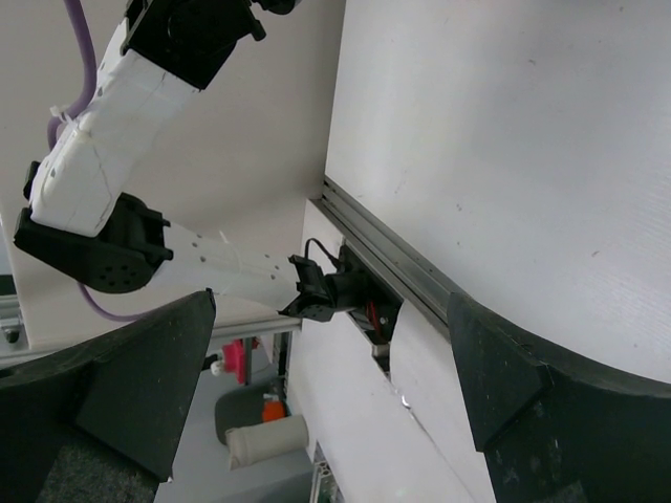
Quick one: depth of the surface at column 392, row 433, in mm? No need to be exact.

Approximately 629 mm.

hey which is further back, the surface at column 346, row 74 or the surface at column 396, row 31

I'd go with the surface at column 346, row 74.

From the camera, how far is the surface at column 499, row 64, in mm? No need to be exact.

The depth is 398 mm.

Now determine: the surface at column 280, row 370 or the surface at column 360, row 300, which is farther from the camera?

The surface at column 280, row 370, it's more distant.

So how far is the surface at column 392, row 433 from the surface at column 499, row 64, in mm? No need to be exact.

Roughly 523 mm in a straight line.

Depth of the surface at column 519, row 217 from the viewer, in mm? No need to be exact.

Maybe 388 mm.

